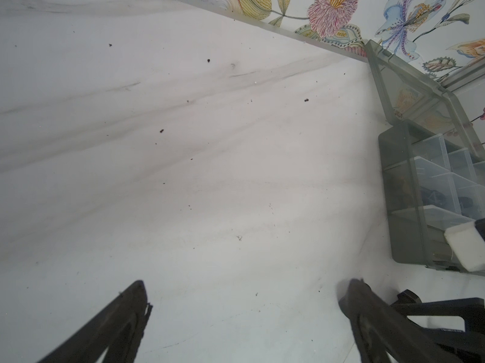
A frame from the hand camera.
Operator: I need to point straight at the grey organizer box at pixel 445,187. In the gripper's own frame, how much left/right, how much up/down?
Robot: right 290 mm, down 59 mm
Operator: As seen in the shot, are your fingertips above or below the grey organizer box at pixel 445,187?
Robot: below
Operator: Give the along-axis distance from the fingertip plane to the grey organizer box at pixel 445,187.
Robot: 197 mm
